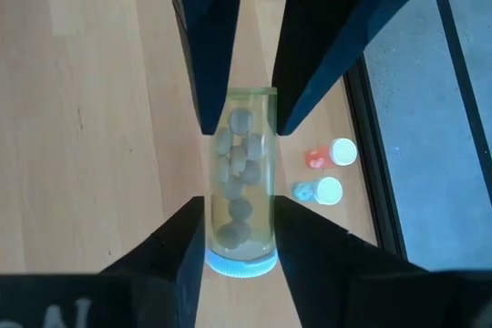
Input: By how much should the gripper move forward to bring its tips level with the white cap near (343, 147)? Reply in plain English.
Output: Moving straight along its axis, the tool tip reaches the level of the white cap near (343, 147) after 185mm.
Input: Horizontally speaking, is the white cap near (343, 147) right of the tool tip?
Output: yep
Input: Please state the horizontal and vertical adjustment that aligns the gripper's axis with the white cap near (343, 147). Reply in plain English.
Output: In the gripper frame, pointing the fingers straight at the white cap near (343, 147) calls for a shift of 123mm right and 33mm down.
